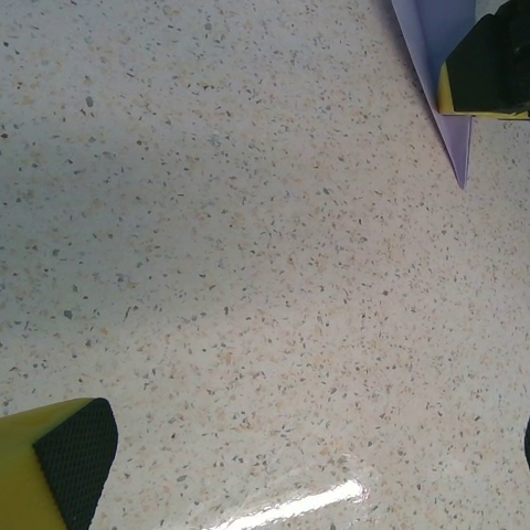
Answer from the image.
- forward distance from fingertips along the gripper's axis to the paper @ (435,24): 31.1 centimeters
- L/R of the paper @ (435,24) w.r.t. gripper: right
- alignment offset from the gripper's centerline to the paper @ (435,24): right by 8.7 centimeters / up by 8.8 centimeters
